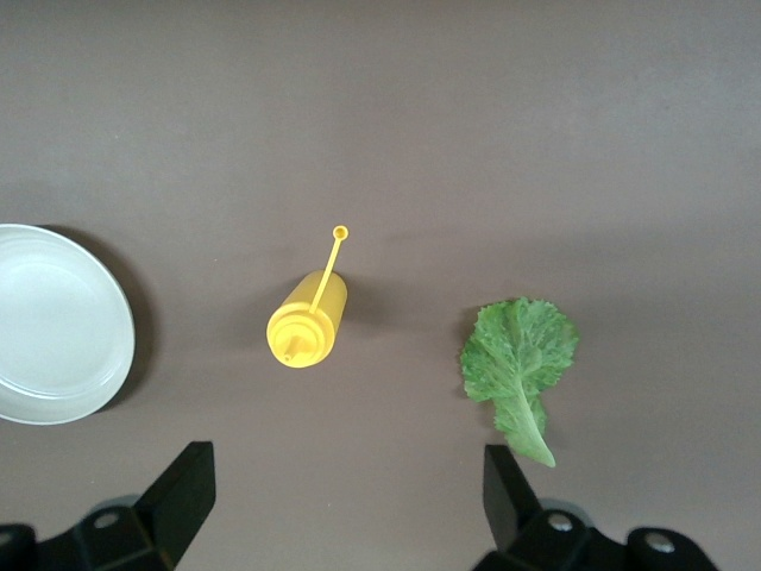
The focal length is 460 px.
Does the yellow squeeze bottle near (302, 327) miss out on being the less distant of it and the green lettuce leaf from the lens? no
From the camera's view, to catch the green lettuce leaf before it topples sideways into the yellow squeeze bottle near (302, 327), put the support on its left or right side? left
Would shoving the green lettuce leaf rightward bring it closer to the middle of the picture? no
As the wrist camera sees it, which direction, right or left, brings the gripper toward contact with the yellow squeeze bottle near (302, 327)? left
